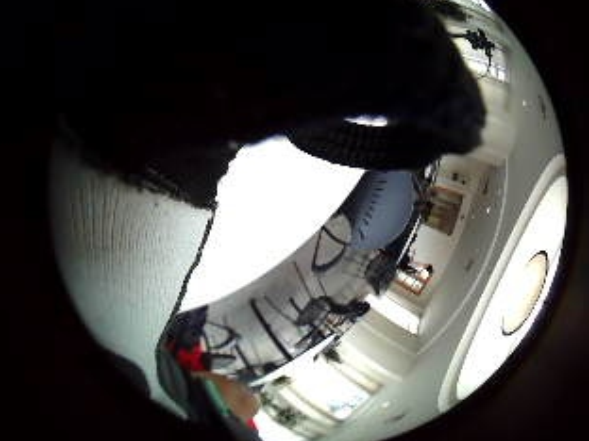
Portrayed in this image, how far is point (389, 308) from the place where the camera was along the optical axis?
4110 mm

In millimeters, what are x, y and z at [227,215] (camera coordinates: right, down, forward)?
(-70, -4, 142)

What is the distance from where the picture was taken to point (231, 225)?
0.148 meters

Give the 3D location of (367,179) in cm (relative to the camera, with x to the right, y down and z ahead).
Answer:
(37.4, -20.6, 66.1)

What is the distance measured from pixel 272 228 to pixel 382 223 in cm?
76.2

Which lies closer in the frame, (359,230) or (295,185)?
(295,185)

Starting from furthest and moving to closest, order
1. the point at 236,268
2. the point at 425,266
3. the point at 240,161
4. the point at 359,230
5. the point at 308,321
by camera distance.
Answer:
the point at 425,266 > the point at 308,321 > the point at 359,230 > the point at 236,268 > the point at 240,161

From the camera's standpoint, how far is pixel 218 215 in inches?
5.33

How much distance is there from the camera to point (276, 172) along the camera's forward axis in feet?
0.509

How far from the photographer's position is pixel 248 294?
5.312 ft

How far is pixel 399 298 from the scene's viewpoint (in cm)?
431.8

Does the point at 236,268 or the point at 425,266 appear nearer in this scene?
the point at 236,268

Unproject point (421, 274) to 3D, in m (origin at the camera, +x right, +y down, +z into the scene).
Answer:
(4.625, 2.090, 3.855)

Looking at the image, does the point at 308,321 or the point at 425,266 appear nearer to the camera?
the point at 308,321

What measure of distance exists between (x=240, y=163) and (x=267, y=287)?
187.4 cm

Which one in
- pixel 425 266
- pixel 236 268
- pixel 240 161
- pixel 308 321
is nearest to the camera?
pixel 240 161

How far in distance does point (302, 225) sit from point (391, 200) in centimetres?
70.8

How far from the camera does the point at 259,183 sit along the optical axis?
149 millimetres

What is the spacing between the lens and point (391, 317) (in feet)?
12.845

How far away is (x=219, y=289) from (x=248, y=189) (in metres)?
0.139

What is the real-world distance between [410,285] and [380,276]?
133.74 inches

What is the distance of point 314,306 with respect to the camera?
5.051 feet

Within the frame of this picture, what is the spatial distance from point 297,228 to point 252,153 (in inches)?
4.93
